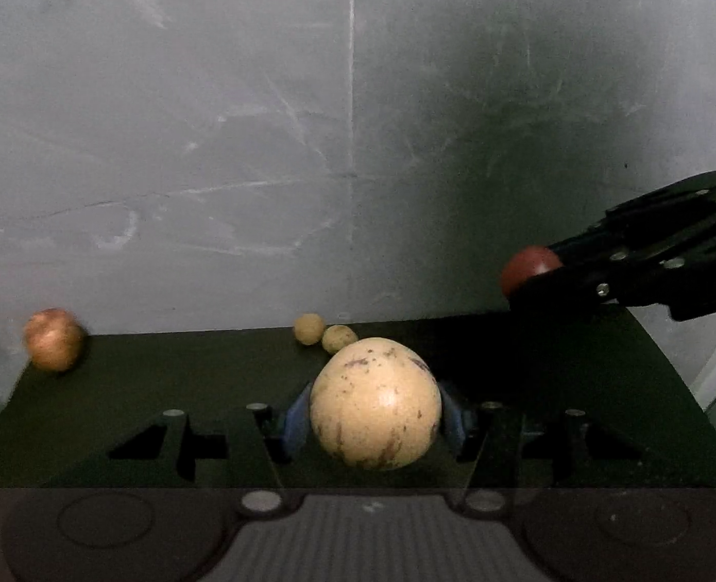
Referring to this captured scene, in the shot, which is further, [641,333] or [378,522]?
[641,333]

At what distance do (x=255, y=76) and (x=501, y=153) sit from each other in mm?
199

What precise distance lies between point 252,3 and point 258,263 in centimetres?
20.6

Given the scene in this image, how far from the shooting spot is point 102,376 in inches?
11.37

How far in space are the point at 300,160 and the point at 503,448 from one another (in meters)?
0.245

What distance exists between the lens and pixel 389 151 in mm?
273

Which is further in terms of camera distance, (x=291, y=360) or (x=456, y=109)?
(x=291, y=360)

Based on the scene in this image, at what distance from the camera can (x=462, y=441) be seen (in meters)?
0.101

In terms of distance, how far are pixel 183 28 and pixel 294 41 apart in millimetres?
82

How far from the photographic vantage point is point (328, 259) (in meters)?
0.319

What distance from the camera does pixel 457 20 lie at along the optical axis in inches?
8.56

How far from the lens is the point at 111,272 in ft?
0.971

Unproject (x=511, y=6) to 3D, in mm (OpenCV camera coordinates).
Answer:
(111, -213, 210)

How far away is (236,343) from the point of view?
0.333 metres

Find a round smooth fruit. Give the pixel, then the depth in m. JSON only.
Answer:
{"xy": [375, 404], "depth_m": 0.117}

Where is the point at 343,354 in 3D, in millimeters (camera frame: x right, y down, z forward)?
(-5, 22, 134)

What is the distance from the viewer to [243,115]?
24.3 centimetres

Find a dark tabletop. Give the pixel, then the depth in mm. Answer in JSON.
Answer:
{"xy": [164, 378], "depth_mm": 294}

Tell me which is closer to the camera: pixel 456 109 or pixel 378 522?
pixel 378 522
